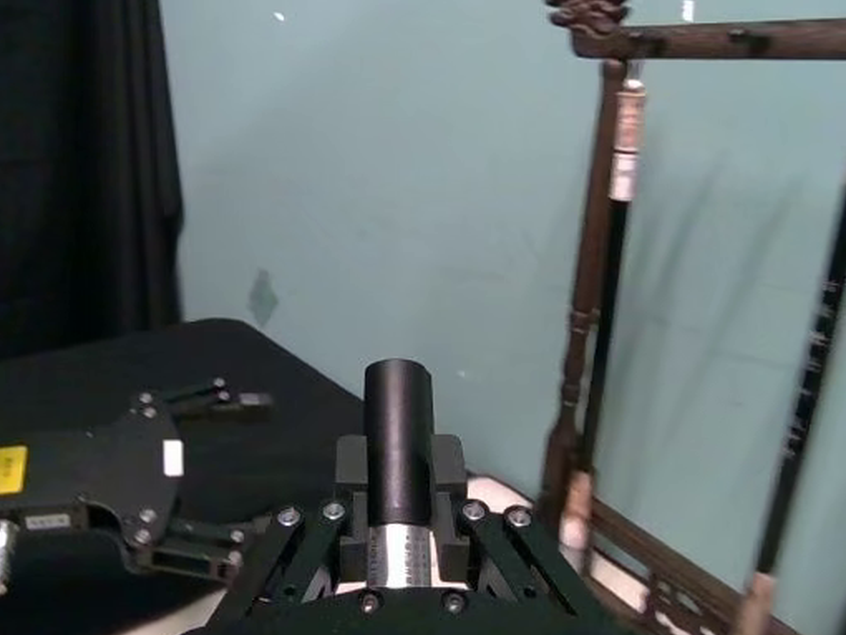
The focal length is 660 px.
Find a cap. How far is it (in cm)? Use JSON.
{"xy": [402, 421], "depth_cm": 16.2}
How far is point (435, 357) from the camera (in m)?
0.56
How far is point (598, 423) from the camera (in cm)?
30.5
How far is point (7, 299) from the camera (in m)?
0.82
